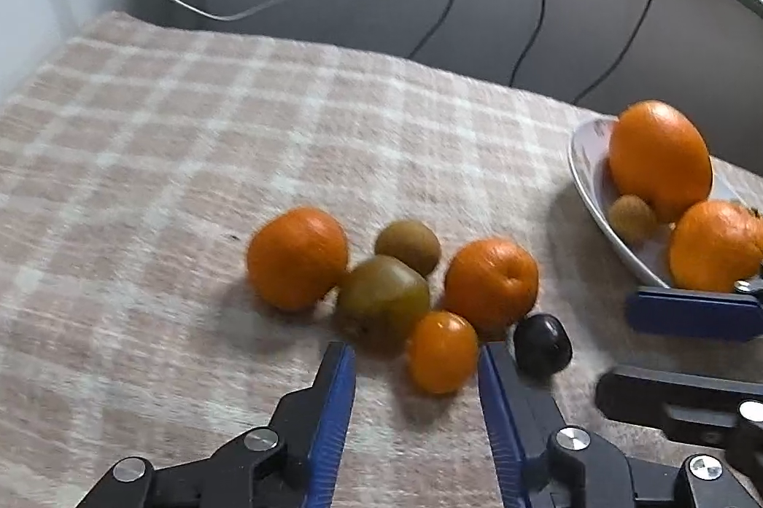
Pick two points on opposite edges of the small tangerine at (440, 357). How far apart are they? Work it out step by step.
Real size: about 3.0 cm
Edge pixels: (436, 395), (447, 312)
Size in pixels = sqrt((447 - 436)^2 + (395 - 312)^2) = 84 px
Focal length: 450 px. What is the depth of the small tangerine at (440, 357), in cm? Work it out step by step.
Distance from the camera = focal length * real size / size in pixels = 450 * 3.0 / 84 = 16.1 cm
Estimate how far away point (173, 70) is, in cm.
24.7
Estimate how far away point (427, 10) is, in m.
0.43
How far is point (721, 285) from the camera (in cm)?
18.3
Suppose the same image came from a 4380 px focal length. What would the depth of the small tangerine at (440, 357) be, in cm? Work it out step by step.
Distance from the camera = focal length * real size / size in pixels = 4380 * 3.0 / 84 = 156.4 cm
